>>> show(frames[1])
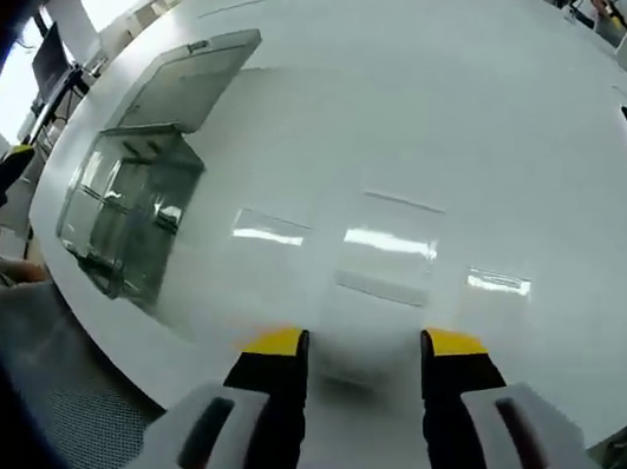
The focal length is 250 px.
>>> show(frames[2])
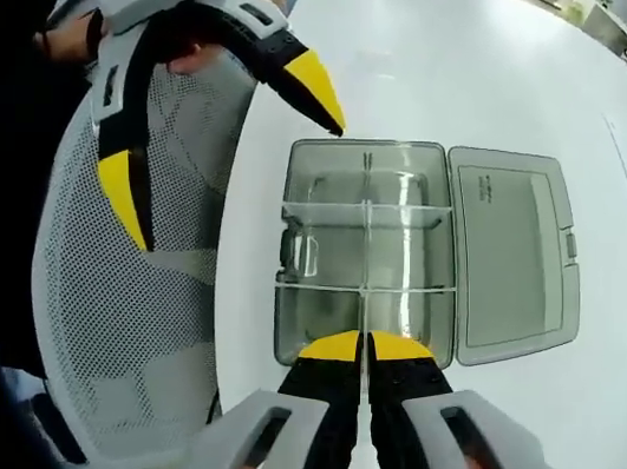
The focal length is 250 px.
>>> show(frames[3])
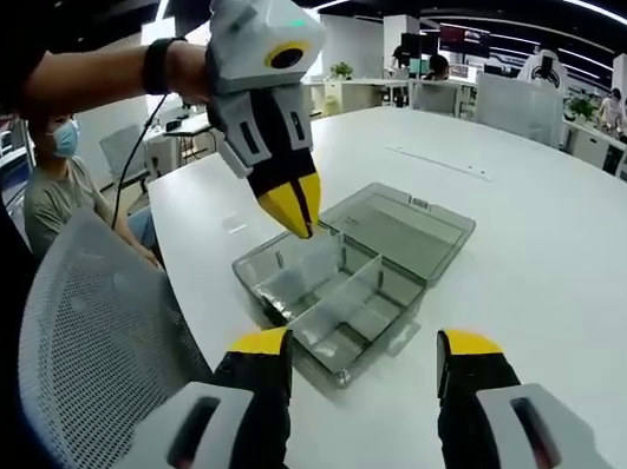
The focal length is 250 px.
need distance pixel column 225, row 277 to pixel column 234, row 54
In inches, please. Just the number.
10.1
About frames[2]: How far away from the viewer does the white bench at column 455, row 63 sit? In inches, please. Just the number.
9.0
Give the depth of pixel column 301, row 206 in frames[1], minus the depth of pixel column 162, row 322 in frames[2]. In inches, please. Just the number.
-1.8
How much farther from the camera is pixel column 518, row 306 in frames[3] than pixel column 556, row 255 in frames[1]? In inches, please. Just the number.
3.6
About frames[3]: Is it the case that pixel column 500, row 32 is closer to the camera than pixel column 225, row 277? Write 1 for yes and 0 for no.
0
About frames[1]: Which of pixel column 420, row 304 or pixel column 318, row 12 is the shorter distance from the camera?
pixel column 420, row 304
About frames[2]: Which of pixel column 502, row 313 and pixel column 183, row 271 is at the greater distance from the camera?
pixel column 183, row 271
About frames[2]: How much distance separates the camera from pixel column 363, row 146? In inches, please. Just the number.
7.0
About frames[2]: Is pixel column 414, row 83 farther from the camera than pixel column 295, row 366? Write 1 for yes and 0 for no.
1
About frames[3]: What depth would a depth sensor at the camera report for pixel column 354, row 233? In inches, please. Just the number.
11.5
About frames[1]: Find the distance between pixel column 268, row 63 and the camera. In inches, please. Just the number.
8.3
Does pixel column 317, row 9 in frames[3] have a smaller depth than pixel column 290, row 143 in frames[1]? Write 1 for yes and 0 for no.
0
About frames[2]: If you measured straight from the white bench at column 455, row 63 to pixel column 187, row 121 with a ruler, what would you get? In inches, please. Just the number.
13.2
